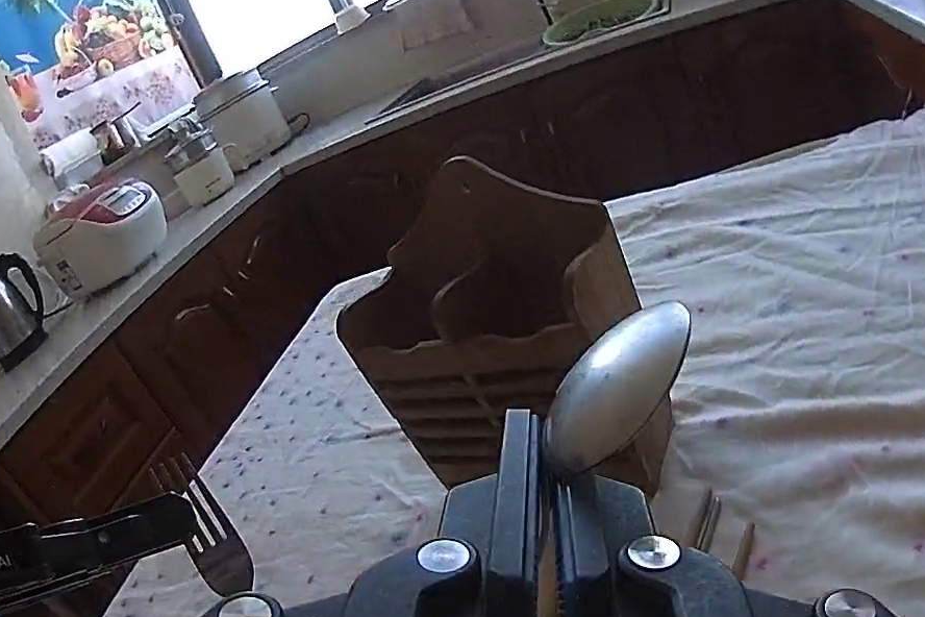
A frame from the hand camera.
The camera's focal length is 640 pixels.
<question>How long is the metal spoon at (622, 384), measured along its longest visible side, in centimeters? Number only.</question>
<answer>3.7</answer>
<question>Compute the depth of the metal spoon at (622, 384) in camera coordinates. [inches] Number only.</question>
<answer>4.1</answer>
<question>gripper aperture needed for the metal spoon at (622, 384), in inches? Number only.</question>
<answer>0.6</answer>
